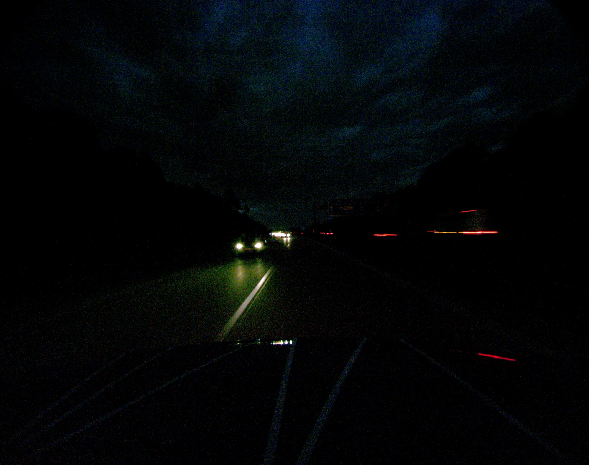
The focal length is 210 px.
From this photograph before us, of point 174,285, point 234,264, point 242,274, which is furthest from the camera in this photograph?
point 234,264

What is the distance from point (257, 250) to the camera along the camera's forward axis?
584 inches

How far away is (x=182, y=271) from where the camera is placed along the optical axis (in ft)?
32.6

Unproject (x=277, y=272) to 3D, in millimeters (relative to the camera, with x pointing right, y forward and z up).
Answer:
(-760, 8675, -1591)

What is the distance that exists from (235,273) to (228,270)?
0.89m

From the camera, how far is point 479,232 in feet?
84.7

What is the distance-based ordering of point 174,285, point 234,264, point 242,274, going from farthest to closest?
point 234,264 > point 242,274 > point 174,285

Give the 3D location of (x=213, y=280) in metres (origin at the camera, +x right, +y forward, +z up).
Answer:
(-3.08, 7.72, -1.69)

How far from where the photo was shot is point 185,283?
23.9 feet

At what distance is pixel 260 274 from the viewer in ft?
27.6

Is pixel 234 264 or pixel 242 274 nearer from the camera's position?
pixel 242 274

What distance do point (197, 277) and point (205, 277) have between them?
0.45 m

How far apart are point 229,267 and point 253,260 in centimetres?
268

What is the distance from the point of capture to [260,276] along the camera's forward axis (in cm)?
809

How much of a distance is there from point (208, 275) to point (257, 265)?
273cm

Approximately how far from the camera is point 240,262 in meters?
12.1

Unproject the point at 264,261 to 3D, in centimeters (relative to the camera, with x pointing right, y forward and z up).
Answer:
(-183, 1216, -158)

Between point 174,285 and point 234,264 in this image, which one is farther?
point 234,264

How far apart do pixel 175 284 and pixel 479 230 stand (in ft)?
108

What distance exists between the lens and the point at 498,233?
25724 mm

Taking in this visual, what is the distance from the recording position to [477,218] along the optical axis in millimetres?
26109

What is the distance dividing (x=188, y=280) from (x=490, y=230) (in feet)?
108

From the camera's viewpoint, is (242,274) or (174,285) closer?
(174,285)
